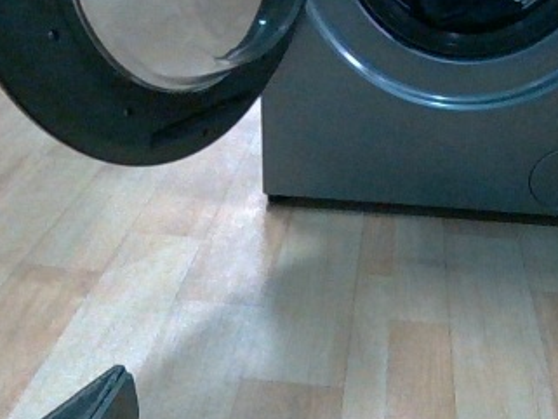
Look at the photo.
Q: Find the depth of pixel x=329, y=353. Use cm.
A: 89.2 centimeters
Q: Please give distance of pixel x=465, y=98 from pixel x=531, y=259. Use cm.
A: 28.2 centimeters
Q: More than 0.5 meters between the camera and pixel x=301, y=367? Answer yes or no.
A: Yes
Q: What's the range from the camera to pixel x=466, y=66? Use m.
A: 1.000 meters
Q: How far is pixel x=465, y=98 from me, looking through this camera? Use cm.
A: 102.2 centimeters
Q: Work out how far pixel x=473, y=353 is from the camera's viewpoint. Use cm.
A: 88.9 centimeters
